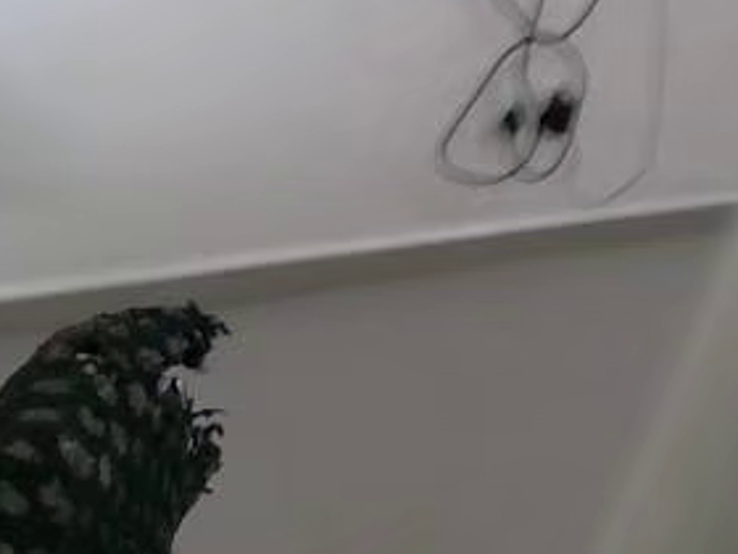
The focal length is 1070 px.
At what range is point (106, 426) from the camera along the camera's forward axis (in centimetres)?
8.4

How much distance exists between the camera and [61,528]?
7.9cm

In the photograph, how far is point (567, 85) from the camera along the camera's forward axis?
1.439 m

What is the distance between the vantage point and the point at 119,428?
8.5 cm

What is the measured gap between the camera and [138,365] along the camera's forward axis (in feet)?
0.296

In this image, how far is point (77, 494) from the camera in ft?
0.279

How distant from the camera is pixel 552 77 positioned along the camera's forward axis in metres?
1.415

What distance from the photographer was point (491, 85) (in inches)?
54.38
